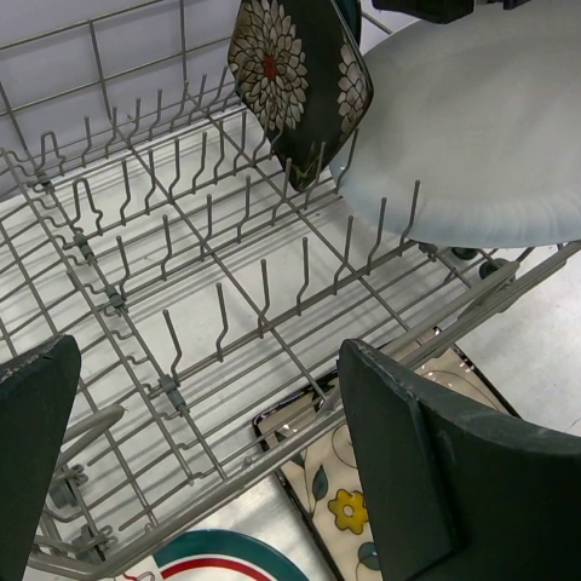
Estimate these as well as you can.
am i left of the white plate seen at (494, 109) Yes.
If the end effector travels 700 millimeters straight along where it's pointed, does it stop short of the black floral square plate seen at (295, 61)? No.
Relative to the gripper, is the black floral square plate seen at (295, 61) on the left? No.
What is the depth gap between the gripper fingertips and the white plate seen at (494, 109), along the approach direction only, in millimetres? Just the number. 283
